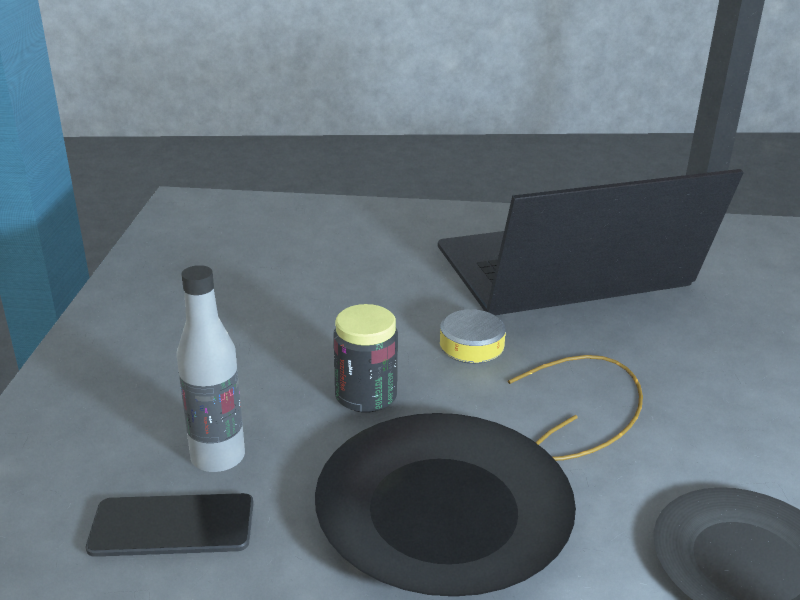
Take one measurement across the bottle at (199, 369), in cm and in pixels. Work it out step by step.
True size ≈ 5.7 cm
Edge pixels: (179, 372), (236, 364)
Apparent size = √((236 - 179)² + (372 - 364)²) = 58 px
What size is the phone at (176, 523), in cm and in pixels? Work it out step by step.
True size ≈ 15.7 cm
Edge pixels: (91, 527), (251, 521)
Apparent size = √((251 - 91)² + (527 - 521)²) = 160 px
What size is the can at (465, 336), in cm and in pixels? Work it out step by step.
True size ≈ 8.2 cm
Edge pixels: (440, 336), (504, 336)
Apparent size = 504 - 440 = 64 px
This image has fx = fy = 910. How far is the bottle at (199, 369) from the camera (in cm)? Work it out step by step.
Depth = focal length · true size / apparent size = 910 · 5.7 / 58 = 89.4 cm
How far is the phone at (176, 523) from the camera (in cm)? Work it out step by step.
Depth = focal length · true size / apparent size = 910 · 15.7 / 160 = 89.3 cm
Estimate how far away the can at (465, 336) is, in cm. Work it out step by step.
Depth = focal length · true size / apparent size = 910 · 8.2 / 64 = 116.6 cm
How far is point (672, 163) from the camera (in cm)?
410.3
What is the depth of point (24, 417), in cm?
106.0
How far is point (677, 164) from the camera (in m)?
4.094
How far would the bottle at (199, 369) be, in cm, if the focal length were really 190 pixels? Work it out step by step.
Depth = focal length · true size / apparent size = 190 · 5.7 / 58 = 18.7 cm
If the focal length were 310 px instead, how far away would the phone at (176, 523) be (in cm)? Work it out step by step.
Depth = focal length · true size / apparent size = 310 · 15.7 / 160 = 30.4 cm
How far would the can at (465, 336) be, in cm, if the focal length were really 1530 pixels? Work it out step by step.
Depth = focal length · true size / apparent size = 1530 · 8.2 / 64 = 196.0 cm
